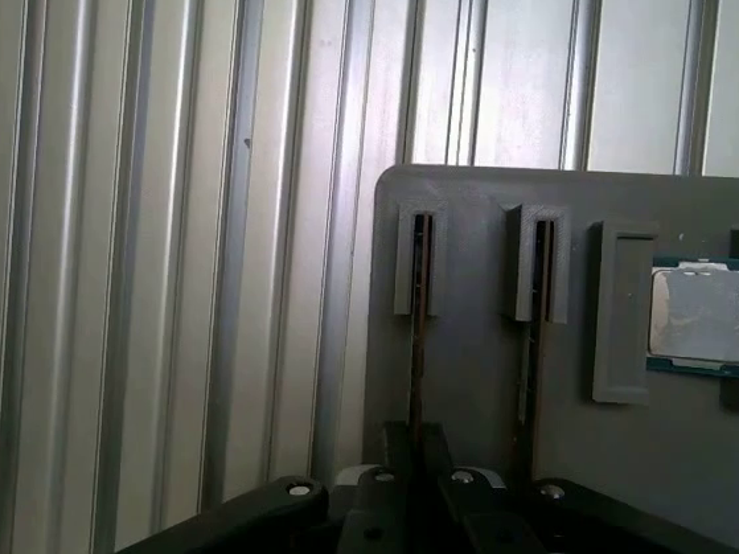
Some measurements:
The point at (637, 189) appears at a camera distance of 0.17 m.
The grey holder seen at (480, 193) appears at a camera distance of 0.17 m.
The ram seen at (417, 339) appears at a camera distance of 0.17 m.
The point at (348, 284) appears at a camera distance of 0.18 m.
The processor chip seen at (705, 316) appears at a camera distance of 0.16 m.
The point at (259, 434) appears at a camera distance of 0.19 m.
